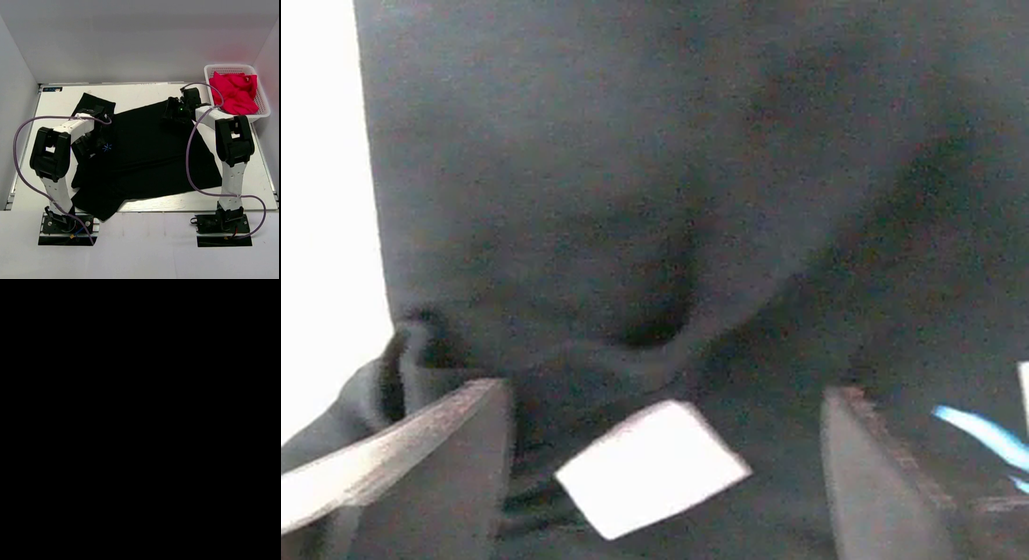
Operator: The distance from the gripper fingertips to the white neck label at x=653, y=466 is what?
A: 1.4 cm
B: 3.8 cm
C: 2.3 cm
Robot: B
